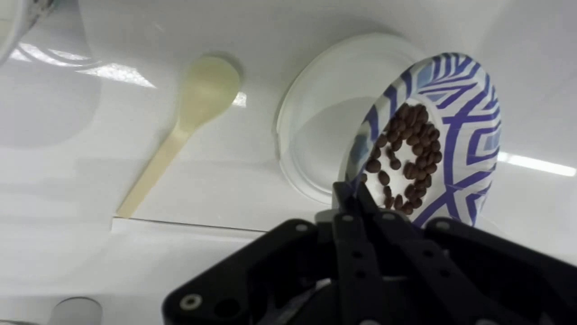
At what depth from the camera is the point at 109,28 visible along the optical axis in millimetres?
206

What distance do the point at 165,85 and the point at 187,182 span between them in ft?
0.26

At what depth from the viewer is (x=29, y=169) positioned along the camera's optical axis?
0.756ft

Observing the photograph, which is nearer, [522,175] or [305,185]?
[305,185]

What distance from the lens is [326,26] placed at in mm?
242

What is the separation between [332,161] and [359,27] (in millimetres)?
110

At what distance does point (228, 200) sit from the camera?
0.29 meters

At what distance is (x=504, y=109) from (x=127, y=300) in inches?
15.84

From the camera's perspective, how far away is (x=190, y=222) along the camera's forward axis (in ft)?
0.94

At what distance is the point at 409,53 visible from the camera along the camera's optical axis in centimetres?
26.7

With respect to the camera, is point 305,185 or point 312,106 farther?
point 305,185

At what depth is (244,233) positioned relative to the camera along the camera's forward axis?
307 mm

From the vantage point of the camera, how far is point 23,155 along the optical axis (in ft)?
0.74

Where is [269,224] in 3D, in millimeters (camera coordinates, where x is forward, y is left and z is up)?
(310, 20, -55)

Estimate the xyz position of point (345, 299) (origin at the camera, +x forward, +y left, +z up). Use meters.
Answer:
(0.077, -0.013, -0.031)

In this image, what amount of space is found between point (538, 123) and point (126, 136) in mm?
391

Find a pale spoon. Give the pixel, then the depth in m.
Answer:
[207, 90], 0.237 m
